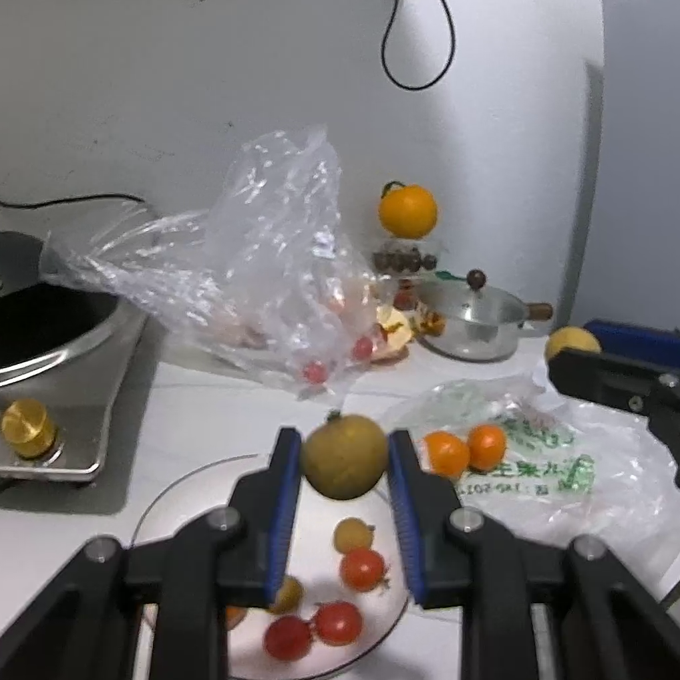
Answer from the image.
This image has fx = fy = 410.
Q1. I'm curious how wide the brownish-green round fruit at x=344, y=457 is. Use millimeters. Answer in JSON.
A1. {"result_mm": 25}

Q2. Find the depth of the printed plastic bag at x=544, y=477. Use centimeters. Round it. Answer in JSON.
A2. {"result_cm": 32}

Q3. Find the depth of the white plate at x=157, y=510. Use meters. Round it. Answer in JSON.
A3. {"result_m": 0.24}

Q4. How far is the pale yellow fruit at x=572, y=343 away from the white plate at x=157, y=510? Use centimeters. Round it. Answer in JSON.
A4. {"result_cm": 26}

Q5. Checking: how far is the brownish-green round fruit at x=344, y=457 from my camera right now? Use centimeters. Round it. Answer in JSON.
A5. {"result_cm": 10}

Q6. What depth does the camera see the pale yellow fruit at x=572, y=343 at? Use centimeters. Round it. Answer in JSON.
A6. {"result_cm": 14}

